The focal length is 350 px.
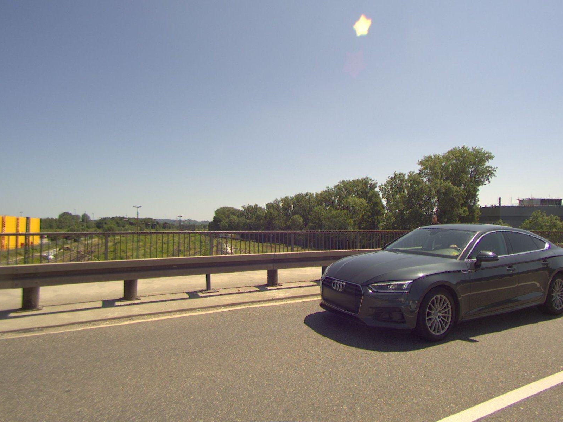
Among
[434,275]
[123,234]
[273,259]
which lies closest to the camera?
[434,275]

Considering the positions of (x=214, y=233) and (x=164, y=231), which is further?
(x=214, y=233)

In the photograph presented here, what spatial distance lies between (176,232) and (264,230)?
2.45m

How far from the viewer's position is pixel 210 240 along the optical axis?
9.22m

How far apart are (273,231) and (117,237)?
4159 mm

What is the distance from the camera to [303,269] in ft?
28.9

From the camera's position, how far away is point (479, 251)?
494 cm

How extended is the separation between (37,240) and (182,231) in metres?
3.04

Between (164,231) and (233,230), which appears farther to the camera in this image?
(233,230)

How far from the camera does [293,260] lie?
6937 mm

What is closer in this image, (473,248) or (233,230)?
(473,248)

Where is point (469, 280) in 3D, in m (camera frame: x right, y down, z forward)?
(2.54, 0.90, 4.63)

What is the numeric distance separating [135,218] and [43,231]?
42866 mm

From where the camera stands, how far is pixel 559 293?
5.62 metres

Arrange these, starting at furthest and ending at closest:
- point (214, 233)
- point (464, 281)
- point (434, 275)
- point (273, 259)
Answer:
point (214, 233)
point (273, 259)
point (464, 281)
point (434, 275)

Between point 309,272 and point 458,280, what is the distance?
163 inches

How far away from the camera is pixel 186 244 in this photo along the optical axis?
348 inches

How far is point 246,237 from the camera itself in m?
9.71

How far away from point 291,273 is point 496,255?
431 cm

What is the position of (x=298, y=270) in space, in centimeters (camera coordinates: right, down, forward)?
(41, 141, 848)

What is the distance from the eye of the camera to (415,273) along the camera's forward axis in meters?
4.40

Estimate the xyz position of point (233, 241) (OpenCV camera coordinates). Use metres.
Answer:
(-1.32, 0.81, 9.51)

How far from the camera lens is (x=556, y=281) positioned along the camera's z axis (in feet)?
18.3
